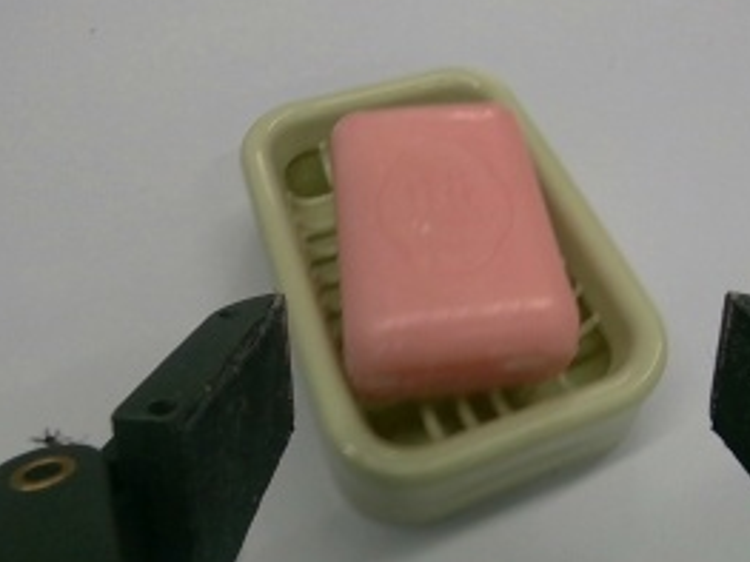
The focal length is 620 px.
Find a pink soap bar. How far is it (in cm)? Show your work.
Location: (460, 298)
Edge pixels: (341, 258), (554, 240)
Span in the image = sqrt((554 - 341)^2 + (258 - 240)^2) = 214 px
Physical span: about 5.1 cm
Depth = focal length * physical span / span in the image = 620 * 5.1 / 214 = 14.8 cm
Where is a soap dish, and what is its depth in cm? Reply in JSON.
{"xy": [429, 455], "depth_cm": 13.2}
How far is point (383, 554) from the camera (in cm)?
15.1
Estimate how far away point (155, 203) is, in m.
0.207
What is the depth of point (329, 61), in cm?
24.8
